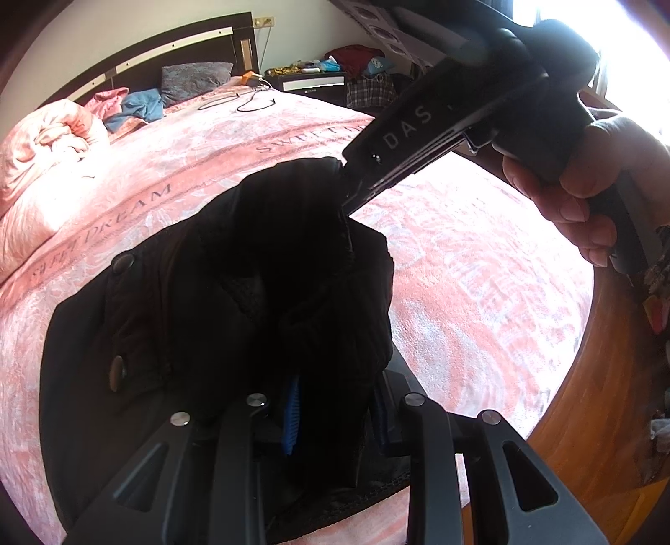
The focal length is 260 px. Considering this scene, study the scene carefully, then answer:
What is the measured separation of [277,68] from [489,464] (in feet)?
6.708

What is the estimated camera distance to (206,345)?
10.9cm

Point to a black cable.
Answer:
(239, 110)

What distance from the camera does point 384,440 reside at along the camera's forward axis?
6.6cm

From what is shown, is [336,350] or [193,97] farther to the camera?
[193,97]

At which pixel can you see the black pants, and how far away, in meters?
[251,273], 0.116 meters

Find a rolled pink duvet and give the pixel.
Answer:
(42,159)

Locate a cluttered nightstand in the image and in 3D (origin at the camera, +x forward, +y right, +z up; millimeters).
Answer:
(314, 82), at (1327, -132, 1350)

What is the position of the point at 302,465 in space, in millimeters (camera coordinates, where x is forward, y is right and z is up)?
(102, -15, -88)

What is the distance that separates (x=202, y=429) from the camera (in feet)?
0.208

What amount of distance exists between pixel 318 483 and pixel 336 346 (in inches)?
2.92

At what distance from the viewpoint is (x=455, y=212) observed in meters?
0.316

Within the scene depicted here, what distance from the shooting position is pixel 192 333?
110 millimetres

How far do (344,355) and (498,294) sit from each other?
212 mm

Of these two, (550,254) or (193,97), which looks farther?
(193,97)

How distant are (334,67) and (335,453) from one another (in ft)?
6.679

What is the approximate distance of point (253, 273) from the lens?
4.58 inches

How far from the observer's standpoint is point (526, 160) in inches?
3.19

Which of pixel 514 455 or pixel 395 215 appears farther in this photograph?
pixel 395 215

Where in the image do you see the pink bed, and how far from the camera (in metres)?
[461,294], 0.227 metres

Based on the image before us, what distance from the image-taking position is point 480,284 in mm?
235

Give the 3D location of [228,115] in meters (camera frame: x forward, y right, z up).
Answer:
(0.662, -0.348, 0.559)
